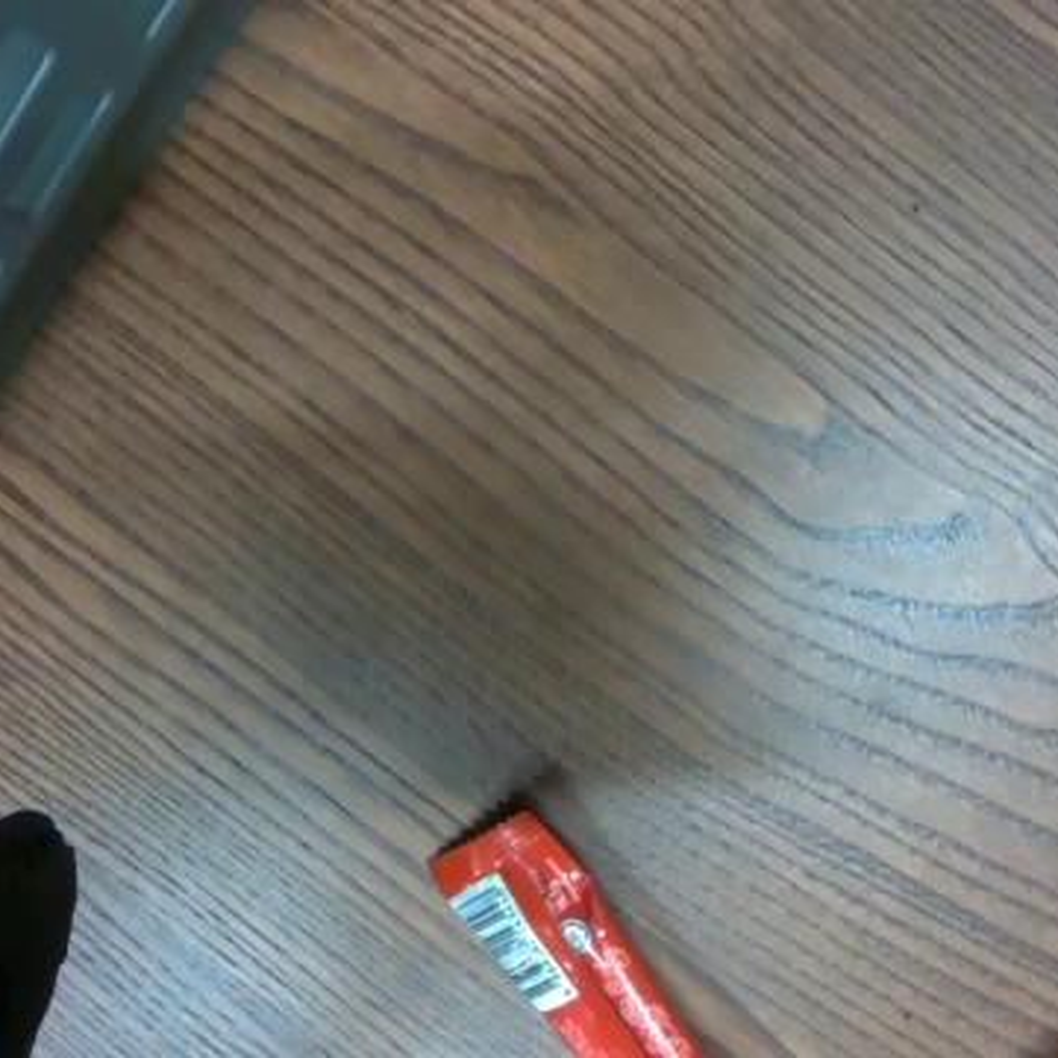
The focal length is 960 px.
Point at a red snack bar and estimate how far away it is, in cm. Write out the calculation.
Pixel: (512, 880)
Edge pixels: (525, 990), (613, 917)
Apparent size = √((613 - 525)² + (990 - 917)²) = 114 px
Physical size ≈ 2.7 cm
Depth = focal length · physical size / apparent size = 960 · 2.7 / 114 = 22.7 cm
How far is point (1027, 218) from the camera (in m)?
0.207
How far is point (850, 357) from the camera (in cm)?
21.1
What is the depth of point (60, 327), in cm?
21.9
